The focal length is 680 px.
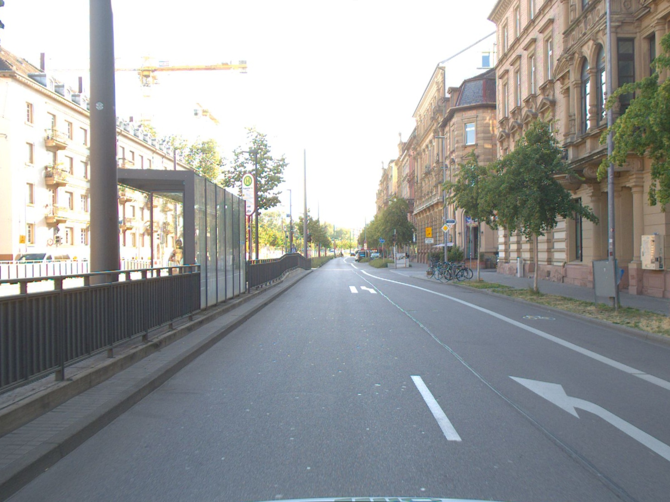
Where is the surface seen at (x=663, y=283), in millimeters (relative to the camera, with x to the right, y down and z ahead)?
(9989, 928, 20347)

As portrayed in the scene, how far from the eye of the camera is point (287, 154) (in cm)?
2597

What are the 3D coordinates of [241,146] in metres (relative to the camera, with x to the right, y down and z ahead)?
(-3.56, -3.82, 25.96)

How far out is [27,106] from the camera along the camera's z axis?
5641cm

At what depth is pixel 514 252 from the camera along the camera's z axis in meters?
39.5

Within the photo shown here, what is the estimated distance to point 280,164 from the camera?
25863mm

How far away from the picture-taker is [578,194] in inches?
1104

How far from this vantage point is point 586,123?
2492 centimetres

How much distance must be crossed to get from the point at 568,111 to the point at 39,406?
1087 inches

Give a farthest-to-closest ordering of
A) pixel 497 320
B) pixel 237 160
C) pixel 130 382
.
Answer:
pixel 237 160 → pixel 497 320 → pixel 130 382

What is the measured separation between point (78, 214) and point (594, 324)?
5945cm

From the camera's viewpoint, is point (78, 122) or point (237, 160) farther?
point (78, 122)

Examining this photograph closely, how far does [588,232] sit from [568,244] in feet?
9.05

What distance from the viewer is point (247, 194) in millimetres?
22905

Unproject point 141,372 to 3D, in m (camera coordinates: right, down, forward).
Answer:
(-2.24, 1.35, 7.92)

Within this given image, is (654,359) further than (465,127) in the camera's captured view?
No

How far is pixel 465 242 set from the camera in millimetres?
58504

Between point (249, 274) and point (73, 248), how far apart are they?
163 feet

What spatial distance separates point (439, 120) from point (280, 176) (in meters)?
43.8

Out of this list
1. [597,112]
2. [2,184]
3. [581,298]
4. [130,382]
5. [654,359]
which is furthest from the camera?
[2,184]

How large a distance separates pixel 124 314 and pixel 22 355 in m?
2.66

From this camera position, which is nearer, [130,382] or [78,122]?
[130,382]

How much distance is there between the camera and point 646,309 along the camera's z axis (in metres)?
16.8
